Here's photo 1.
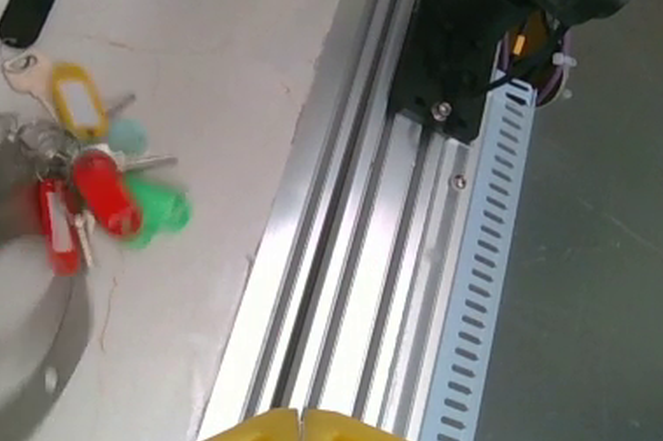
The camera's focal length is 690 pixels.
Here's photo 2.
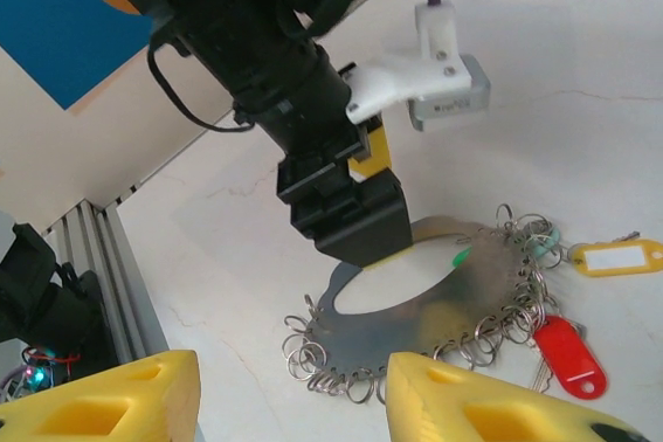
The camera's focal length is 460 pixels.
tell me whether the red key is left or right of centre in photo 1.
left
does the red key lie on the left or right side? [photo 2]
right
